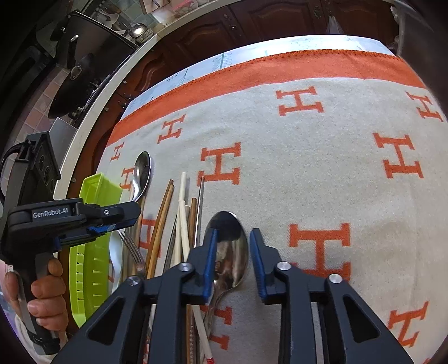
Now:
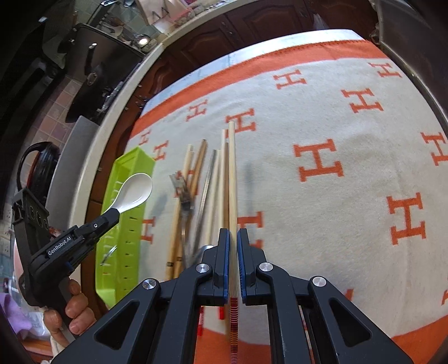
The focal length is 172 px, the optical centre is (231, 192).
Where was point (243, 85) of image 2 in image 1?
[233, 101]
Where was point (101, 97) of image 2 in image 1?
[86, 92]
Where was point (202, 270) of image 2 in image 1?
on the gripper
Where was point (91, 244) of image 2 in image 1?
moved
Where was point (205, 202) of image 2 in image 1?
hidden
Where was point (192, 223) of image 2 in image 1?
hidden
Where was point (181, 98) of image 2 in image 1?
[159, 107]
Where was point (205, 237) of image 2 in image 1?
hidden
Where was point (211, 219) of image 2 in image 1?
hidden
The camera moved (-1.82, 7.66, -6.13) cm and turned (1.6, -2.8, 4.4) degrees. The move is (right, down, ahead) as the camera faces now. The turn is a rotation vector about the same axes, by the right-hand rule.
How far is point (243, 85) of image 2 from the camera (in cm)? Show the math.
Match in image 1: (233, 101)
Lens distortion: too large to triangulate
Depth by eye: about 25.6 cm
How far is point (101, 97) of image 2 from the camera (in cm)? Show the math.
Match in image 1: (86, 92)
Lens distortion: too large to triangulate
Depth by eye: about 55.3 cm
